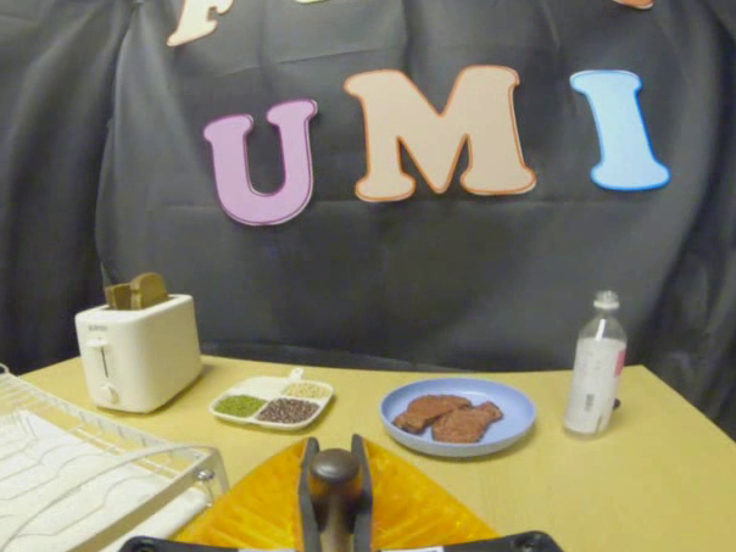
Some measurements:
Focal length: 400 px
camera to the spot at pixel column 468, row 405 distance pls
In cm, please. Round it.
50 cm
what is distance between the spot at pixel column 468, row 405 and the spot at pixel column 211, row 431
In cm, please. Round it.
35 cm
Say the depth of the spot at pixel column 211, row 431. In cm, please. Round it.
46 cm
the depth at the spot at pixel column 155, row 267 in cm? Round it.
93 cm
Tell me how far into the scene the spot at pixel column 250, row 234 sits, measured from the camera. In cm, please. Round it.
85 cm
